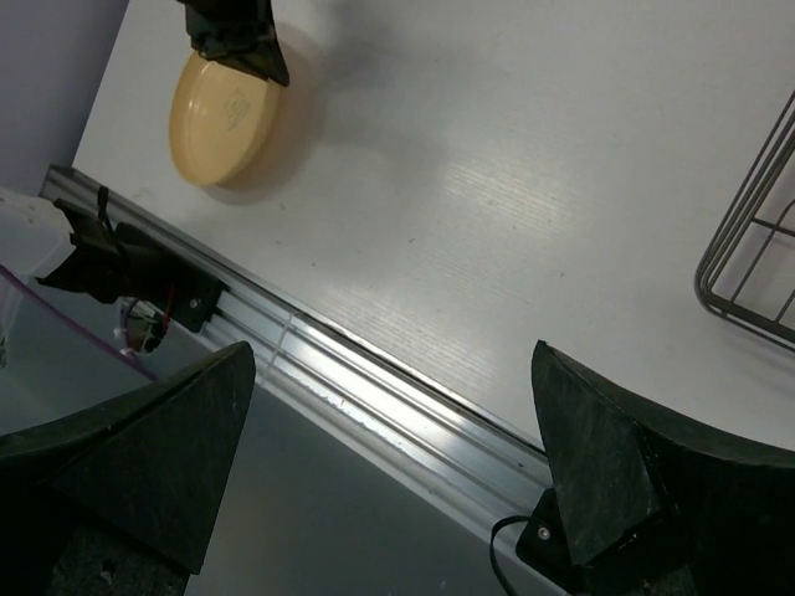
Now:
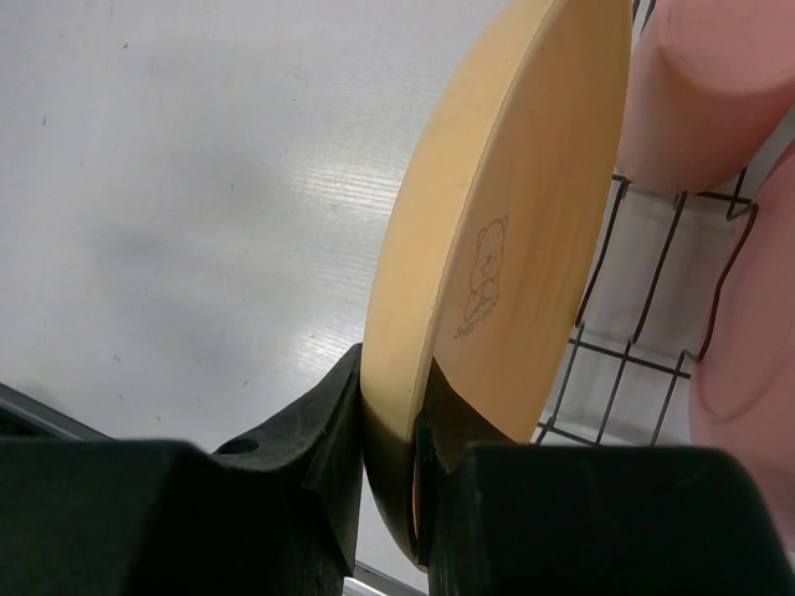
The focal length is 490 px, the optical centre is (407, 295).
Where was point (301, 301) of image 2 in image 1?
[486, 171]
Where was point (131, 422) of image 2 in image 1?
[284, 267]
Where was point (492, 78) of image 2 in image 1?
out of view
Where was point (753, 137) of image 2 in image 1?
out of view
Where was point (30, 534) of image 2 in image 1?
on the gripper
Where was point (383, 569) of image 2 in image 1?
[518, 426]
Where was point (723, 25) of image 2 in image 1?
out of view
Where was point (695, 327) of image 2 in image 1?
out of view
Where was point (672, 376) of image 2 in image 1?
out of view
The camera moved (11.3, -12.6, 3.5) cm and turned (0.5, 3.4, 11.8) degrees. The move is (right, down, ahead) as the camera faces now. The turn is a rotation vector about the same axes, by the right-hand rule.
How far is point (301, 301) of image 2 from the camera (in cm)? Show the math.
Match in image 1: (486, 171)
Lens distortion: small
With the camera's turn undone = (486, 171) rotated by (-0.5, -3.4, -11.8) degrees = (430, 166)
Parallax in y = 166 - 301 = -135 px
Pixels from centre = 166 - 295 = -129 px
Depth = (focal length * move down - pixels from centre * move ahead) / parallax = (490 * (-12.6) - (-129) * 3.5) / (-135) = (-6174 - (-451.5)) / (-135) = -5722.5 / (-135) = 42.4 cm
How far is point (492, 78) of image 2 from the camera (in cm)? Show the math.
Match in image 1: out of view, so can't triangulate
Depth by eye ≈ 9.1 cm
